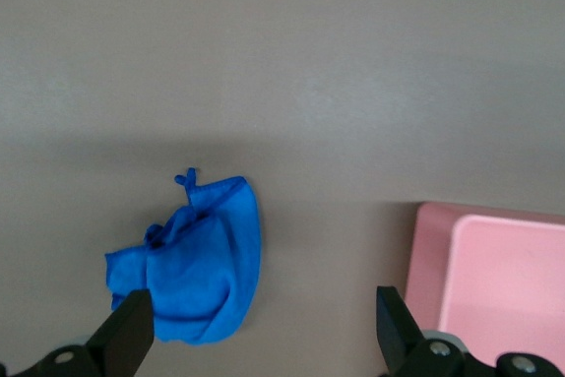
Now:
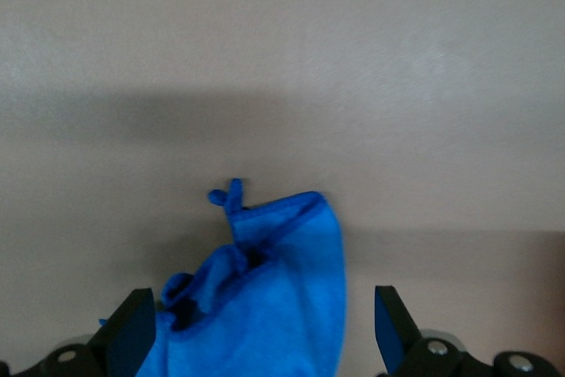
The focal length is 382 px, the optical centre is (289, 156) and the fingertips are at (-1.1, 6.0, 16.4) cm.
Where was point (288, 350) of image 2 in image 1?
[220, 268]
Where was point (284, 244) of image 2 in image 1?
[221, 209]
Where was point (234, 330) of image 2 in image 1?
[187, 256]
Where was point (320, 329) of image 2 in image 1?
[242, 260]
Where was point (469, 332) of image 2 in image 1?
[339, 267]
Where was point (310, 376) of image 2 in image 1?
[232, 284]
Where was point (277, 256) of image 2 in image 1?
[215, 214]
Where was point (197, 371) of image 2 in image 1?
[163, 276]
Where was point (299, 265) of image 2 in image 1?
[229, 221]
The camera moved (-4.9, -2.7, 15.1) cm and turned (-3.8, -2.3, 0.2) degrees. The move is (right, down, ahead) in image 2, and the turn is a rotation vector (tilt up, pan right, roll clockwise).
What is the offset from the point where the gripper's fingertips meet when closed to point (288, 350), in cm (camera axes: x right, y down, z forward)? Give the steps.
In image 1: (220, 268)
Lens distortion: small
With the camera's turn undone = (220, 268) rotated by (3.8, 2.3, -0.2) degrees = (237, 241)
Parallax in y = 241 - 350 = -109 px
Pixels from centre = 241 - 156 = 85 px
Depth = (focal length * move down - pixels from centre * move ahead) / parallax = (382 * (-2.7) - 85 * 15.1) / (-109) = (-1031.4 - 1283.5) / (-109) = -2314.9 / (-109) = 21.2 cm
Right of the camera = (x - centre x) * depth / focal length = (288 - 289) * 21.2 / 382 = -0.1 cm
Down from the camera = (y - centre y) * depth / focal length = (350 - 156) * 21.2 / 382 = 10.8 cm
From the fingertips = (right, down, depth) - fingertips = (-0.1, 10.8, 21.2) - (-1.1, 6.0, 16.4) = (1.0, 4.8, 4.8) cm
Between the fingers? no
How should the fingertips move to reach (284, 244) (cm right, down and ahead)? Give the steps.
In image 1: (221, 209)
Lens distortion: small
With the camera's turn undone = (221, 209) rotated by (3.8, 2.3, -0.2) degrees = (237, 183)
Parallax in y = 183 - 244 = -61 px
Pixels from centre = 183 - 156 = 27 px
Depth = (focal length * move down - pixels from centre * move ahead) / parallax = (382 * (-2.7) - 27 * 15.1) / (-61) = (-1031.4 - 407.7) / (-61) = -1439.1 / (-61) = 23.6 cm
Right of the camera = (x - centre x) * depth / focal length = (284 - 289) * 23.6 / 382 = -0.3 cm
Down from the camera = (y - centre y) * depth / focal length = (244 - 156) * 23.6 / 382 = 5.4 cm
From the fingertips = (right, down, depth) - fingertips = (-0.3, 5.4, 23.6) - (-1.1, 6.0, 16.4) = (0.8, -0.6, 7.2) cm
Between the fingers? no
